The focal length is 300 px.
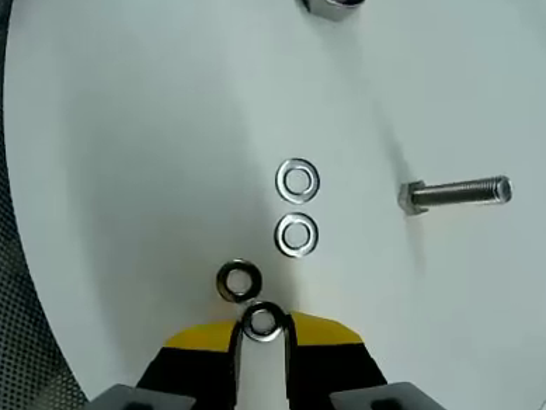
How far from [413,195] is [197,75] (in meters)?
0.118

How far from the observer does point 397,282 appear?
0.136 m

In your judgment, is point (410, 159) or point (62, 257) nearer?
point (62, 257)

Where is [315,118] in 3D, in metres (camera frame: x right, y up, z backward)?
(0.020, 0.040, -0.133)

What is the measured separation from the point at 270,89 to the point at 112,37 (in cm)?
8.9

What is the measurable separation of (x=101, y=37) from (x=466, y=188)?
0.609ft

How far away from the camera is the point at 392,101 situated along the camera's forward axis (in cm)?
13.9

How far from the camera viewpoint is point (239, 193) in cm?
12.7

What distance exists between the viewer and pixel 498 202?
81 millimetres

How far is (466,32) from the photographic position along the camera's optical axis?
15.0 cm

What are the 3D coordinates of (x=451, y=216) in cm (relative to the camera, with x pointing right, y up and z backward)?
(9.8, -0.8, -14.1)

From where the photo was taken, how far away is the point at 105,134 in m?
0.120

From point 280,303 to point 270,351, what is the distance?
0.025 metres

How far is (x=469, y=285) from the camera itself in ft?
0.469

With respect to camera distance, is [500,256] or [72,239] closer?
[72,239]

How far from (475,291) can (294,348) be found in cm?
13.0

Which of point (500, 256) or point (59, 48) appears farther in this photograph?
point (500, 256)

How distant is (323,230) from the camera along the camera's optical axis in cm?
13.2

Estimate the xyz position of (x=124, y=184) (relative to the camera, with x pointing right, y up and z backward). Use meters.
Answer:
(-0.066, 0.009, -0.121)

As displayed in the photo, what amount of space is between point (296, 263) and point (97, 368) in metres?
0.116

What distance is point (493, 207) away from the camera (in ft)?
0.481
